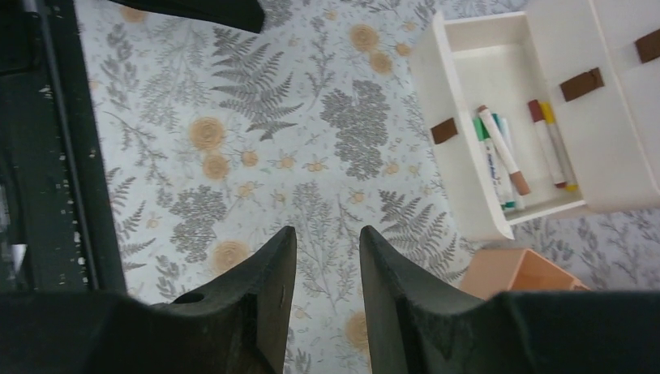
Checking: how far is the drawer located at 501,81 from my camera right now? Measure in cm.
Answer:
Approx. 47.9 centimeters.
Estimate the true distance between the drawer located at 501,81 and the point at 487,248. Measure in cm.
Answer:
Approx. 22.8 centimeters.
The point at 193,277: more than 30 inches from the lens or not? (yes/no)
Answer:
No.
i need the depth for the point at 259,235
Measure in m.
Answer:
Approx. 0.396 meters.
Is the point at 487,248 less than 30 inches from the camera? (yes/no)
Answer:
Yes.
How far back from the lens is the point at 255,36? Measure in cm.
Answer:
Approx. 43.9 centimeters.
